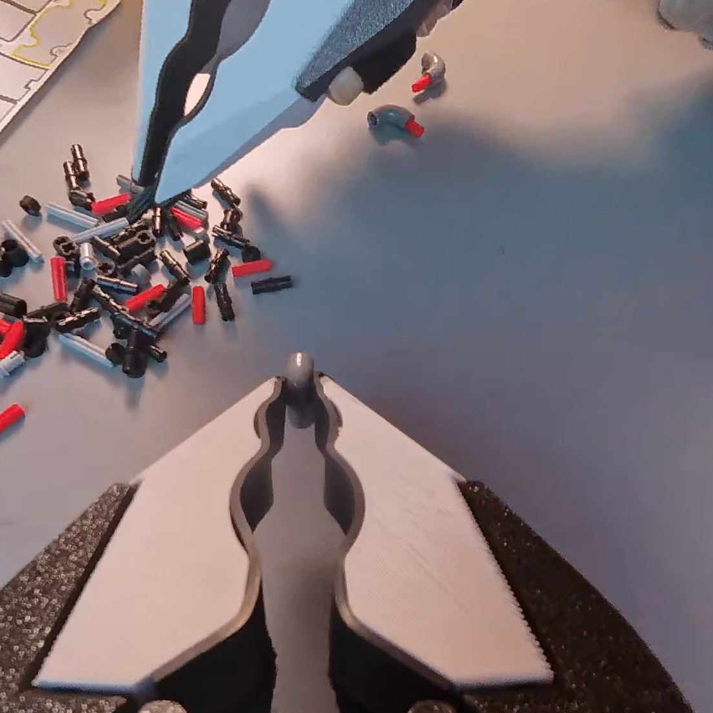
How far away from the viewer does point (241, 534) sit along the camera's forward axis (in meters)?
0.081

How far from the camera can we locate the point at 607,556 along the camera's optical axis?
17.5 centimetres

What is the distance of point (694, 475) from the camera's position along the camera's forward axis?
0.195 metres

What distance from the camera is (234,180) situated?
241 millimetres

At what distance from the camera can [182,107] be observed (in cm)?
19.0

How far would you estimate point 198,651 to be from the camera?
60 millimetres

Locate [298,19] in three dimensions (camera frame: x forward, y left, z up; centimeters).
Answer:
(16.5, 1.8, 9.3)

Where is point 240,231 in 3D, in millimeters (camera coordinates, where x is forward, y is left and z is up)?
(226, 51, 50)

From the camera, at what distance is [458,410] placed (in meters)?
0.196

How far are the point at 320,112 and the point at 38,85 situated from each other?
132 millimetres

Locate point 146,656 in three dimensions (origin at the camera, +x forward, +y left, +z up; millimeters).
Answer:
(59, 27, -39)

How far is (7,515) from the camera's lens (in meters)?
0.154

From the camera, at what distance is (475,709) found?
0.188ft
